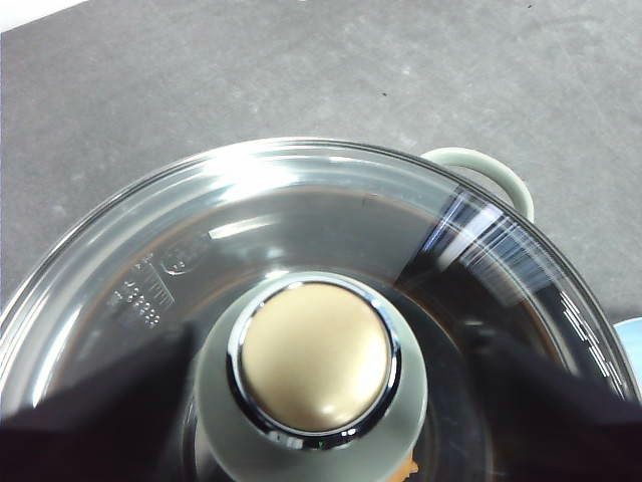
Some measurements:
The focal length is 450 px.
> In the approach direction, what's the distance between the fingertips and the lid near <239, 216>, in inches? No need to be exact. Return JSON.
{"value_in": 4}
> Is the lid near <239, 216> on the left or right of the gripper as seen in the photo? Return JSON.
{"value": "left"}
